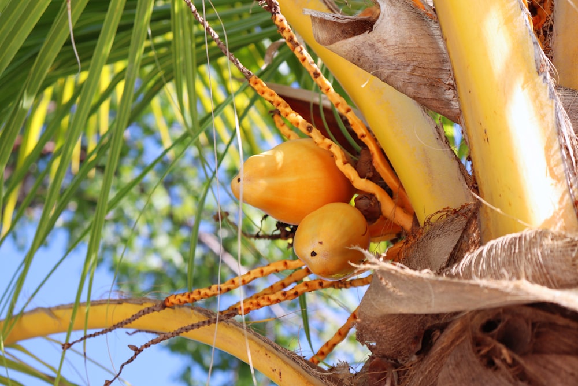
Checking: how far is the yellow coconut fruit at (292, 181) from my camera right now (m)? 1.53 meters
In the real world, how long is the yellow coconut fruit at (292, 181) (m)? 0.19 meters
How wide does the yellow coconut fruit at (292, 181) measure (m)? 0.13 meters
